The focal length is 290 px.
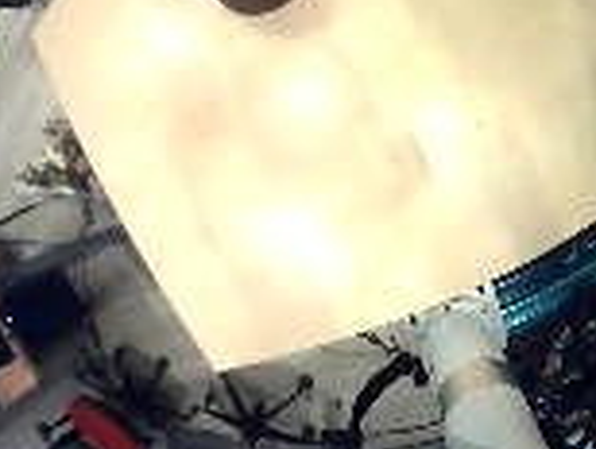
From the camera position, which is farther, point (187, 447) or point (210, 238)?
point (187, 447)

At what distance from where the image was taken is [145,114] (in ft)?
1.183

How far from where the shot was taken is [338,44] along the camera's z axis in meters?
0.302

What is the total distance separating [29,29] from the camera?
42.64 inches

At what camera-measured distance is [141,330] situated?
1465 millimetres

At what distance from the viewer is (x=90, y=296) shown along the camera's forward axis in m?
1.486

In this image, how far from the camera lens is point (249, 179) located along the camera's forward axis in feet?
1.182

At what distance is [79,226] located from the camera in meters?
1.287

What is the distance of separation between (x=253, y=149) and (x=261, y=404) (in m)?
1.522

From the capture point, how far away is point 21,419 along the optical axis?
43.70 inches

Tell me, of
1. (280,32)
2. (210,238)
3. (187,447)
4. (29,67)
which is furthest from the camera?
(29,67)

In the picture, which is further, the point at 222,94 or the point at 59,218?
the point at 59,218

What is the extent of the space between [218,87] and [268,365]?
53.25 inches

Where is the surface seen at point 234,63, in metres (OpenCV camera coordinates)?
(-0.071, -0.199, 0.325)

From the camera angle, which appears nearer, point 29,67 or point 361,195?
point 361,195

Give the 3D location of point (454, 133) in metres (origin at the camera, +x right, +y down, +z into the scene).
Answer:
(0.176, -0.101, 0.304)

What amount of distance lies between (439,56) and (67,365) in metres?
2.477

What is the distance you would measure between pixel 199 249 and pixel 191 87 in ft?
0.742

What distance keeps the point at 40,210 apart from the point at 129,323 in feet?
2.951

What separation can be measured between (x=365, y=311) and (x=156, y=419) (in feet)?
6.429

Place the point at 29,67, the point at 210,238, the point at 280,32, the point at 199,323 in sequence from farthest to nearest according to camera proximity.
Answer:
the point at 29,67
the point at 199,323
the point at 210,238
the point at 280,32

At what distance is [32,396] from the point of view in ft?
4.207

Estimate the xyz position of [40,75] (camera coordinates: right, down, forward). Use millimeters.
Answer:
(-1434, -922, 1153)
